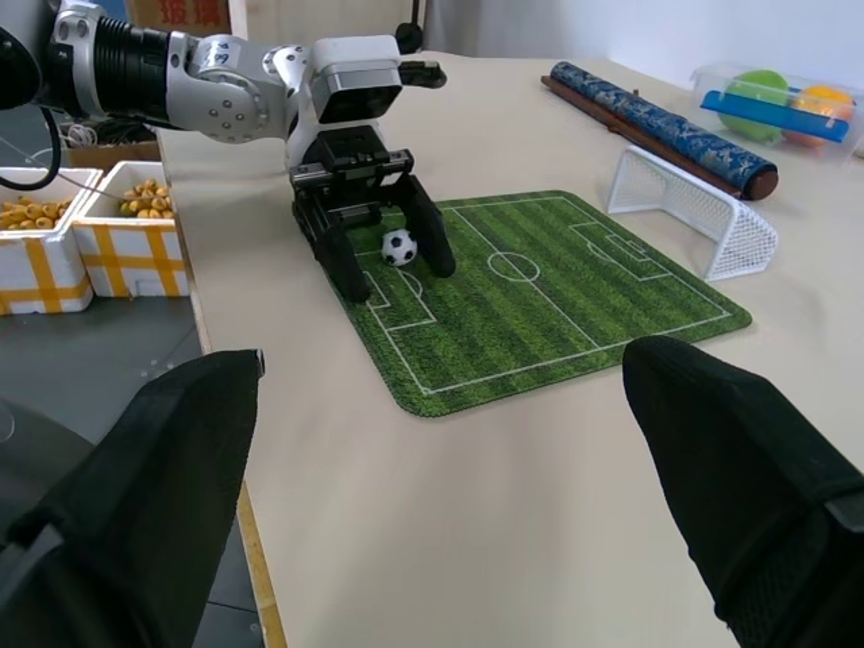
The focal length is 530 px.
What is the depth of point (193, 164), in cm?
42.6
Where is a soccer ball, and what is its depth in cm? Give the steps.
Location: (400, 249)
Endpoints: (399, 230), (399, 265)
Size in the image = 265 - 230 = 35 px
True size ≈ 2.2 cm
Distance = focal length × true size / size in the image = 530 × 2.2 / 35 = 33.3 cm
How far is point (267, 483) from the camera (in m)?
0.202
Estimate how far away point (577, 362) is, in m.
0.276
